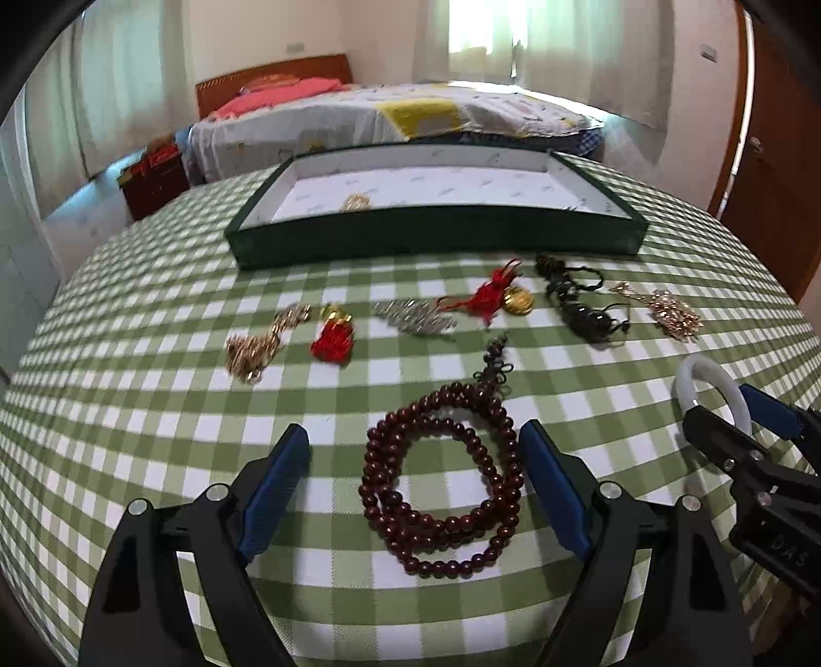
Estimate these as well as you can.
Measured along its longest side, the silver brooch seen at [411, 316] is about 44 millimeters.
